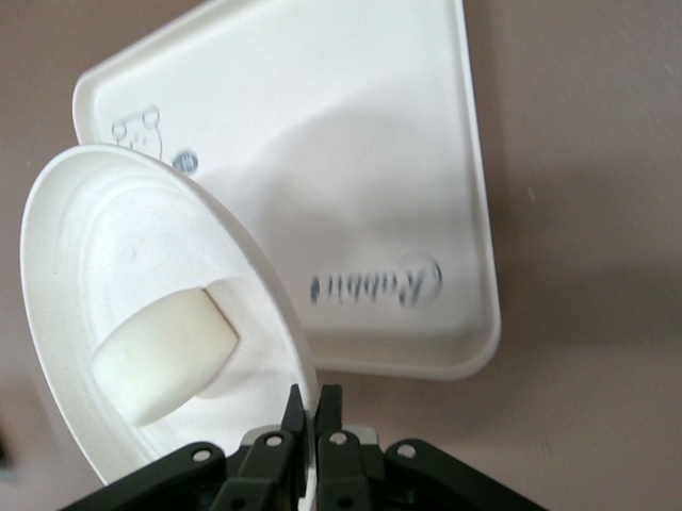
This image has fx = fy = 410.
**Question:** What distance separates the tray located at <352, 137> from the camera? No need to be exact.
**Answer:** Approximately 221mm.

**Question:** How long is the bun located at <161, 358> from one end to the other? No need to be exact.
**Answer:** Maybe 65mm.

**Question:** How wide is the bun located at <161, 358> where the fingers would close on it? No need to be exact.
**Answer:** 46mm or so.

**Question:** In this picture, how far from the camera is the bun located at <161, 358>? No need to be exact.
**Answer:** Depth: 182mm.

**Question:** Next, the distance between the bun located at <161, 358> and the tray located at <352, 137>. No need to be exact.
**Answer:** Just about 144mm.

